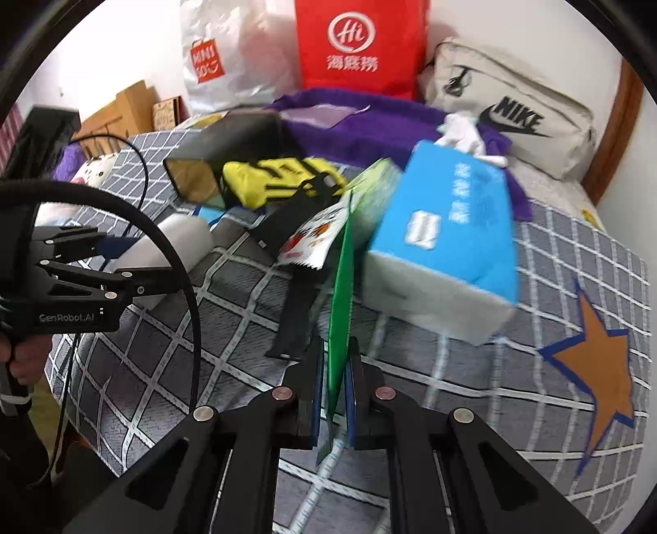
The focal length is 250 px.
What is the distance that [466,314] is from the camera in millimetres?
127

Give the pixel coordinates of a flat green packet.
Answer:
(340,296)

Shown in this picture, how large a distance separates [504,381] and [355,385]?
0.116m

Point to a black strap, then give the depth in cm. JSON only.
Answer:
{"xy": [296, 304], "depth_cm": 16.6}

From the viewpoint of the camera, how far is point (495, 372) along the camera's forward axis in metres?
0.133

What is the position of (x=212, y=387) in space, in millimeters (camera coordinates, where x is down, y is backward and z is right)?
(69, -137, -77)

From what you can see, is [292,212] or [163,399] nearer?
[163,399]

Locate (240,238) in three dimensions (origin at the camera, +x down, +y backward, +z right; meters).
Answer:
(-0.035, -0.204, -0.080)

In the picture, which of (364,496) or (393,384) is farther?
(393,384)

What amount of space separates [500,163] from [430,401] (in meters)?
0.237

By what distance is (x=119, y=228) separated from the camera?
8.66 inches

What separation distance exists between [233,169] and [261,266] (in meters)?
0.082

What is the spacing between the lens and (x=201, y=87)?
0.362 metres

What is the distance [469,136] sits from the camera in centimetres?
24.4

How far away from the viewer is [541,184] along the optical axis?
0.279m

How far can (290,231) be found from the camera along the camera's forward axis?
0.589 feet

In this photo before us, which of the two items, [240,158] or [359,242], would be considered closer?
[359,242]

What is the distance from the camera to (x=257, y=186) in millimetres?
169

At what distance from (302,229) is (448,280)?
0.105 meters
